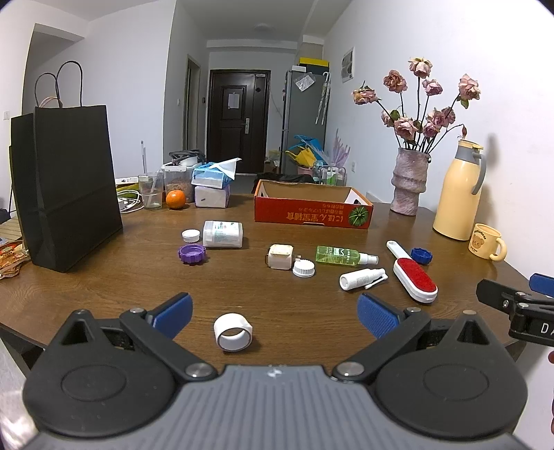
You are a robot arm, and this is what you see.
**Question:** For someone standing behind the camera and facing the same way, is the white tape roll to their right or left of the blue cap @ [421, 255]?
**Answer:** Left.

**Question:** If the green spray bottle @ [343, 256] were nudged slightly to the left in the image, would the gap between it and the white pill bottle @ [222, 234] in the photo shrink?
**Answer:** Yes.

**Question:** Would it be false to say the blue cap @ [421, 255] is to the left of the purple cap @ [192, 253] from the camera's view?
**Answer:** Yes.

**Question:** Would a depth camera at this viewpoint give the white tape roll a greater depth reading than the white spray bottle @ [362, 278]?
**Answer:** No.

**Question:** To move the view from the green spray bottle @ [343, 256] over to the white tape roll, should the camera pan left or right?
**Answer:** Left.

